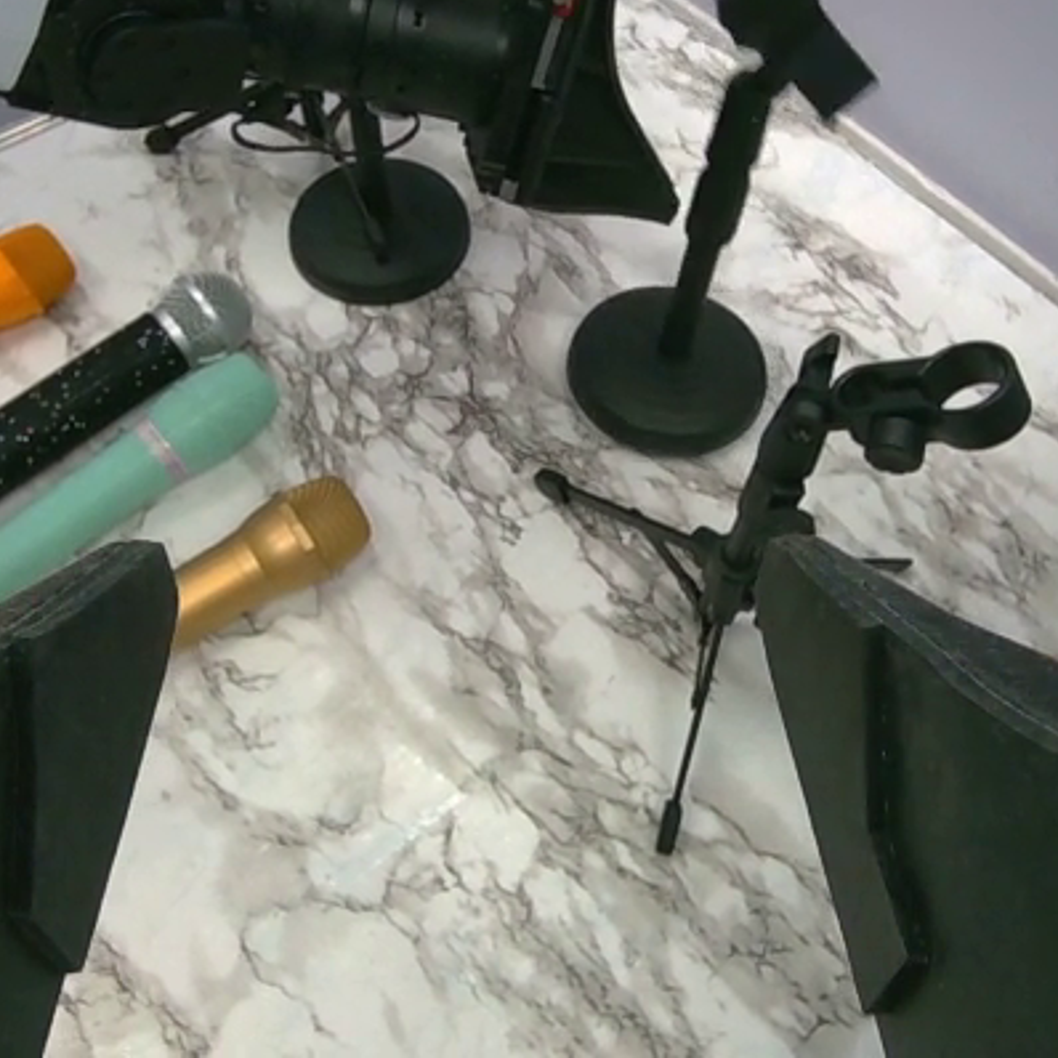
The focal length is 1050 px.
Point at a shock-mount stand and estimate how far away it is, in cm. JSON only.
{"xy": [891, 408], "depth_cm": 31.9}
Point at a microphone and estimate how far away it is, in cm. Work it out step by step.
Position in the image: (200, 320)
Endpoints: (26, 394), (65, 454)
Apparent span = √((65 - 26)² + (454 - 394)²) = 72 px
Real span ≈ 3.6 cm
Depth = focal length × real span / apparent span = 1050 × 3.6 / 72 = 52.5 cm
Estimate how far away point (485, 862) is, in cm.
45.1
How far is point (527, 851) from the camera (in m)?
0.453
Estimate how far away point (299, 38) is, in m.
0.367
